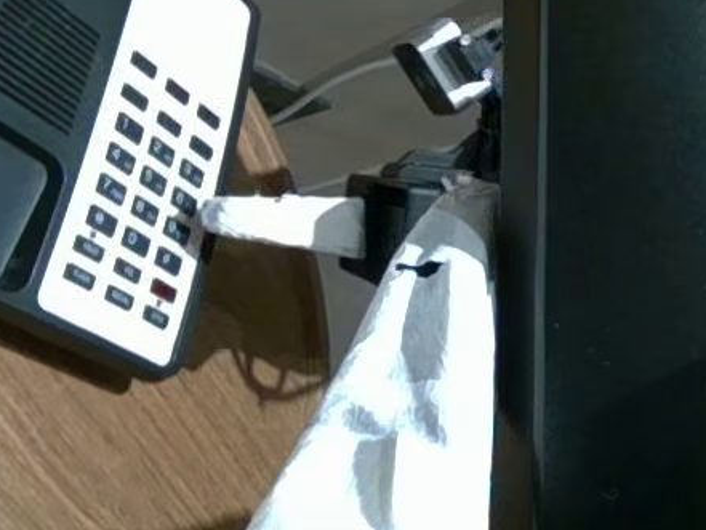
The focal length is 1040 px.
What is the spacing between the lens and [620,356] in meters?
0.096

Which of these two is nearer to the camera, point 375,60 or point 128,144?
point 128,144

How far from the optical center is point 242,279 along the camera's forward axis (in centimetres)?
60.8

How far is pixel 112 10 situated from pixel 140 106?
0.139ft

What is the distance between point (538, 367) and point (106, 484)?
426mm

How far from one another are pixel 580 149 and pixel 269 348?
52.3 cm

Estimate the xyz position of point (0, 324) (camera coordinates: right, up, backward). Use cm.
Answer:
(-14.0, -2.4, -46.3)

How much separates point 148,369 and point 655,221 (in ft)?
1.343

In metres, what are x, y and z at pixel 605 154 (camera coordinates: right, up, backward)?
(0.024, 0.011, -0.097)

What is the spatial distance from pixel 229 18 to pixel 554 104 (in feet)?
1.557

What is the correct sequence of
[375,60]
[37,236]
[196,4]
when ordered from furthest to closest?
[375,60] → [196,4] → [37,236]

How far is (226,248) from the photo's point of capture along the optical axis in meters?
0.604

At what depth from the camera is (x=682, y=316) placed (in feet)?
0.315

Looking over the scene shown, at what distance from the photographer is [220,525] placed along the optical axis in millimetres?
546

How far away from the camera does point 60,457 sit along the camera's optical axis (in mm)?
477

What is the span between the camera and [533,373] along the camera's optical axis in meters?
0.097

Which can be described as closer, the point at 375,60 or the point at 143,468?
the point at 143,468

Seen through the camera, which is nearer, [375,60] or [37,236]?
[37,236]

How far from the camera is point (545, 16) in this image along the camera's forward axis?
98 mm

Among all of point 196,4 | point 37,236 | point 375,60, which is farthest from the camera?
point 375,60

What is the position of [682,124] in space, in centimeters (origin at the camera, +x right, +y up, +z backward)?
(3.2, 1.4, -9.6)

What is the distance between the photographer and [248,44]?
565 mm

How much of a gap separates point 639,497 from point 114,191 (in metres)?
0.404
